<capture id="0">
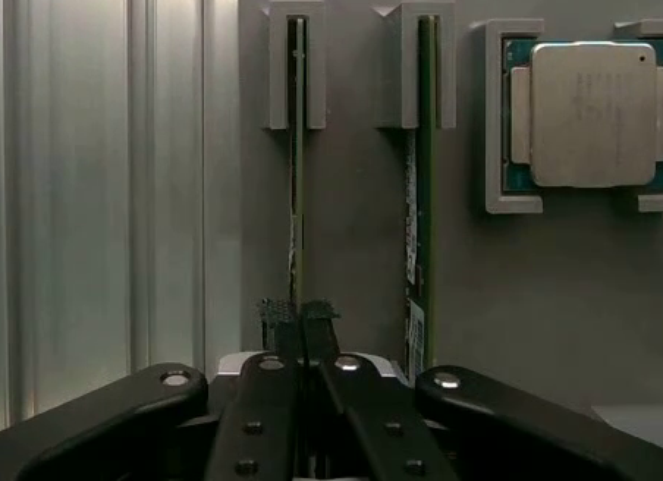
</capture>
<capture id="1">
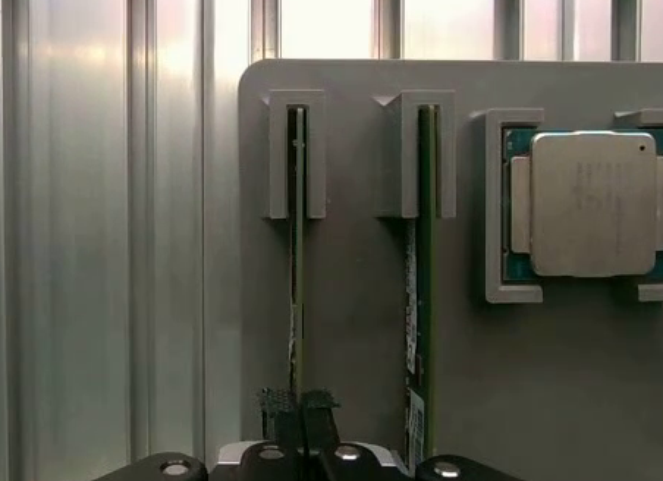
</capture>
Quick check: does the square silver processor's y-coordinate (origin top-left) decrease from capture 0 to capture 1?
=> No.
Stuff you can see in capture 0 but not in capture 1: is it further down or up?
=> Down.
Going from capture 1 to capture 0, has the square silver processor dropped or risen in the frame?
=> Risen.
